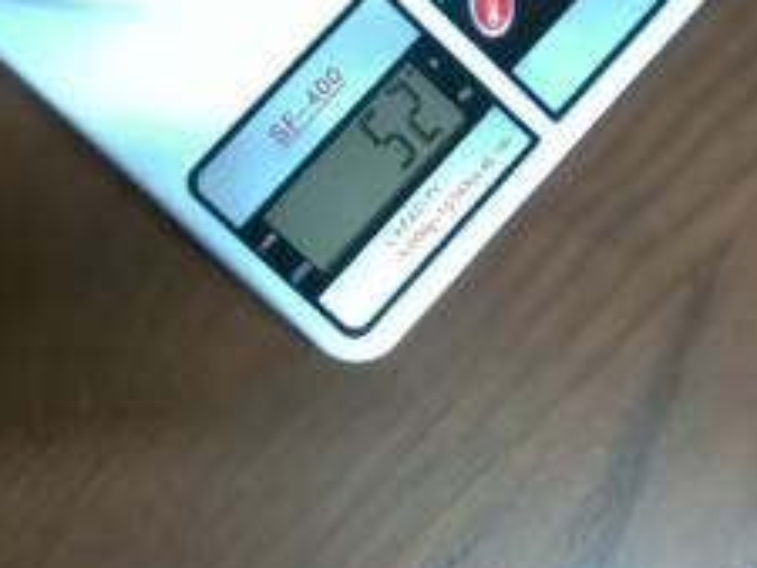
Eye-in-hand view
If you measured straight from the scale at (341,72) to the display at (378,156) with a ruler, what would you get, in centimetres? 2.2 cm.
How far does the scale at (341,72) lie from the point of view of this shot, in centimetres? 26.0 cm.
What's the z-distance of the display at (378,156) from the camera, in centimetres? 26.2 cm.
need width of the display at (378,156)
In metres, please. 0.020 m.
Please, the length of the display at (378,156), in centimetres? 5.2 cm.
